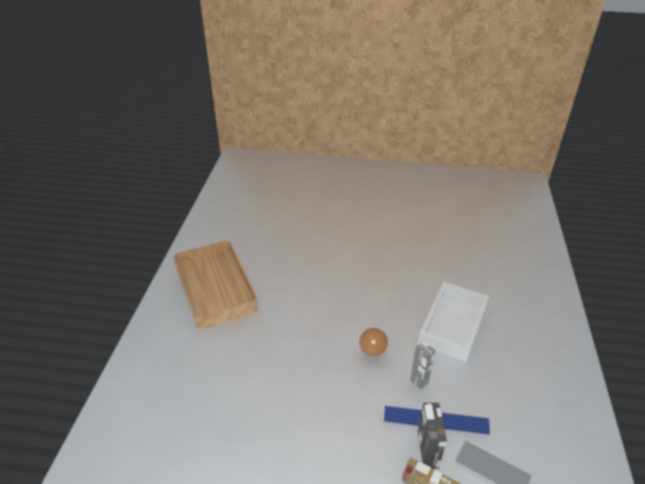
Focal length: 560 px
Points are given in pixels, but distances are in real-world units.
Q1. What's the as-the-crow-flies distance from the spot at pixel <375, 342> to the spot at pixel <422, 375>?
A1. 0.075 meters

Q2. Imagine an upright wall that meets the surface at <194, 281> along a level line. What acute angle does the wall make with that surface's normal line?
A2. 0°

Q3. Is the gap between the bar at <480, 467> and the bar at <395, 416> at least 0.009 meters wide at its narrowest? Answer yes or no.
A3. Yes

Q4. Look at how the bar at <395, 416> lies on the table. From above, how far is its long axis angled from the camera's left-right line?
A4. 8°

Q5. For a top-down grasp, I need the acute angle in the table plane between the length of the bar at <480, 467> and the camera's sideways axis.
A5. 33°

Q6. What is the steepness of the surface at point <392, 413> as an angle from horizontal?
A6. 0°

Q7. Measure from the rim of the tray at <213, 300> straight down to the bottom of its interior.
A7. 0.020 meters

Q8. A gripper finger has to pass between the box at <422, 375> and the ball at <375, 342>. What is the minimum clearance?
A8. 0.047 meters

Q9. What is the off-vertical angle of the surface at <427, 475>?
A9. 89°

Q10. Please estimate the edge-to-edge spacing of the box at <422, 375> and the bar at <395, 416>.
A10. 0.033 meters

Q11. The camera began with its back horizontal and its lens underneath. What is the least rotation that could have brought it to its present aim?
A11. 50°

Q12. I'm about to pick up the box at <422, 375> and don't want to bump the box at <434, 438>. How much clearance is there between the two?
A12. 0.060 meters

